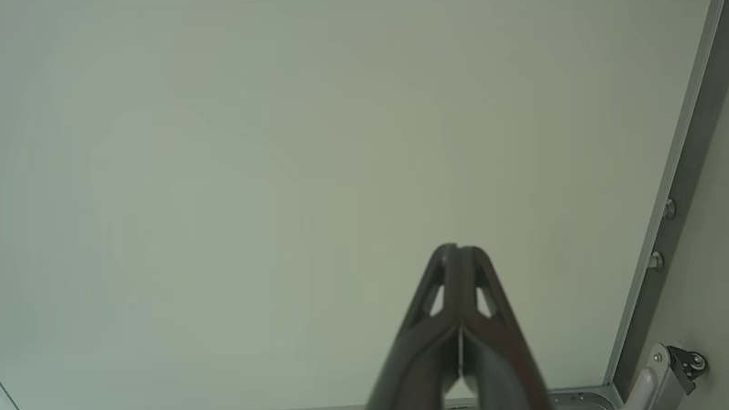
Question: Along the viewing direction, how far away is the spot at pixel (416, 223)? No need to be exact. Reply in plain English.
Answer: Approximately 71 centimetres.

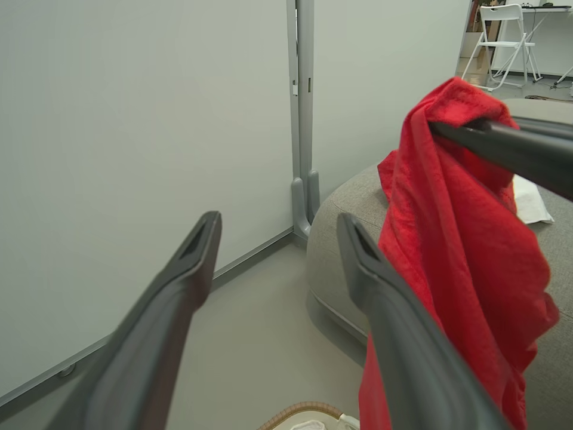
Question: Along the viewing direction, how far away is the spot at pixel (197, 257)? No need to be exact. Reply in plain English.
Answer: Approximately 7 centimetres.

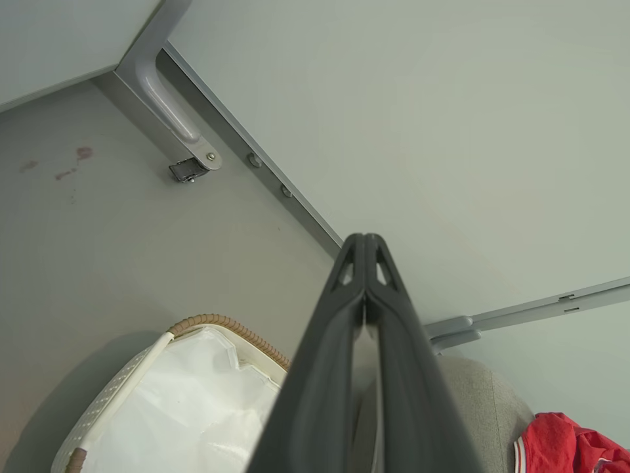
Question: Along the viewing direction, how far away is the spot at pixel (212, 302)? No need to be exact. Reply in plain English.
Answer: Approximately 58 centimetres.

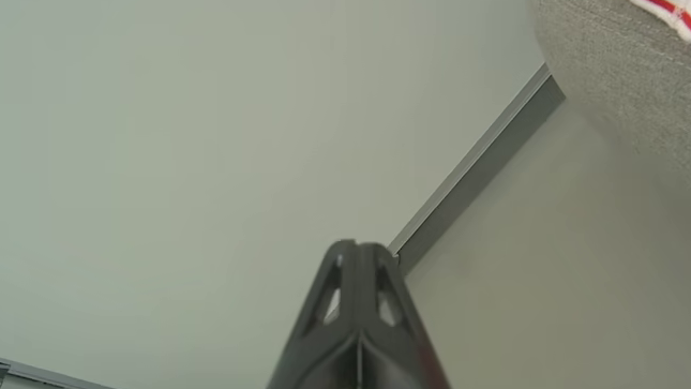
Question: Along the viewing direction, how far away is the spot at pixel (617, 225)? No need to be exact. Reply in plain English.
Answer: Approximately 58 centimetres.

